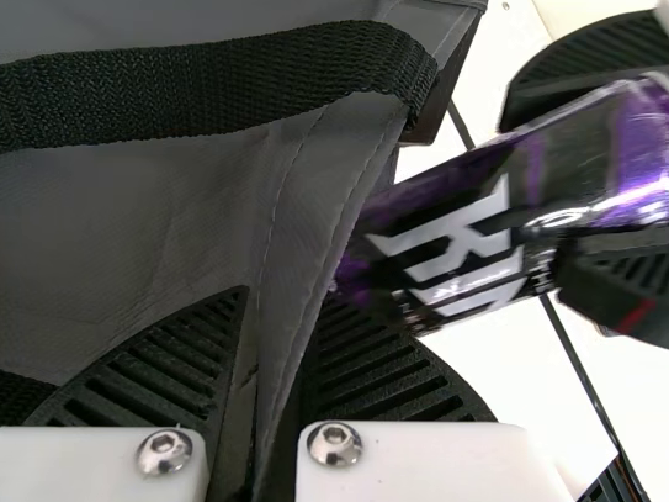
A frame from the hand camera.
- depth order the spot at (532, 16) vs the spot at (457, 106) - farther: The spot at (532, 16).
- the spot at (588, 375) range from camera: 0.56 m.
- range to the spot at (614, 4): 0.68 m.
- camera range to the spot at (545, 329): 0.54 m.
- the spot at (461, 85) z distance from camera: 0.60 m.
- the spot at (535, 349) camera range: 0.52 m.
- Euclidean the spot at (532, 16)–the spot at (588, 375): 0.53 m.
